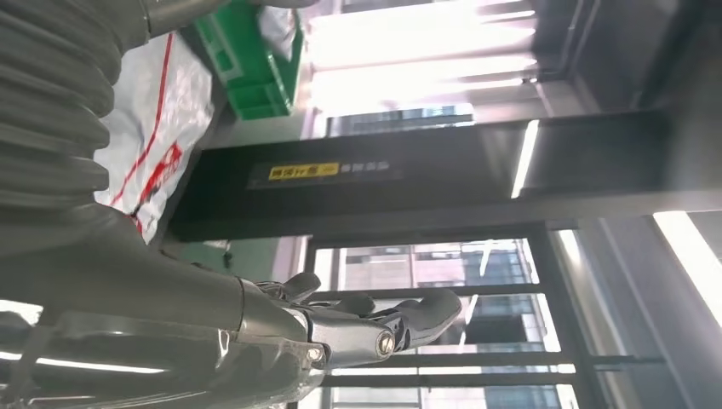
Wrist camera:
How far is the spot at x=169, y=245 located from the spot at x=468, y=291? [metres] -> about 2.66 meters
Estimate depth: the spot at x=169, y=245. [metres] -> about 0.45 meters
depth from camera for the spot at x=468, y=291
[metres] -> about 2.82 meters
